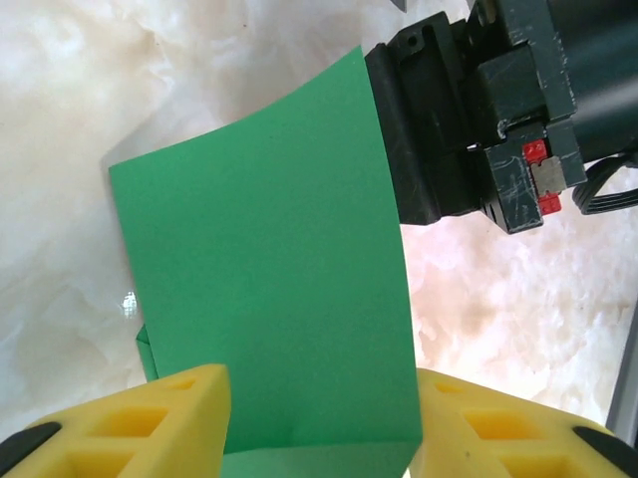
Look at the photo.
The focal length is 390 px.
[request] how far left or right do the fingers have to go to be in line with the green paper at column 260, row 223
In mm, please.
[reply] 14 mm to the left.
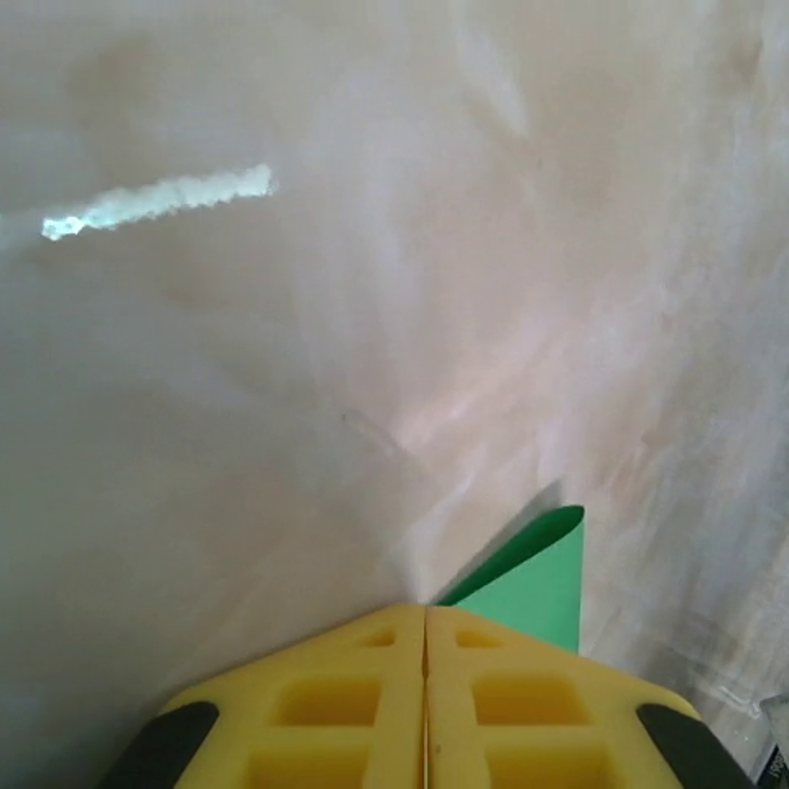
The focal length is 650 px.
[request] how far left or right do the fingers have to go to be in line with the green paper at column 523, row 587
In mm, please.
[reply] 17 mm to the right.
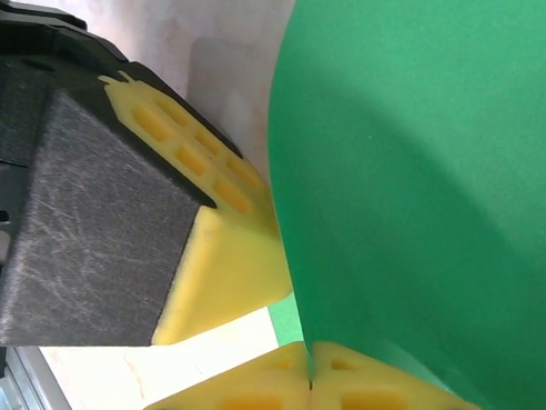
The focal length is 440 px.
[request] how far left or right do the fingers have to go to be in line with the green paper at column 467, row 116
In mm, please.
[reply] 32 mm to the right.
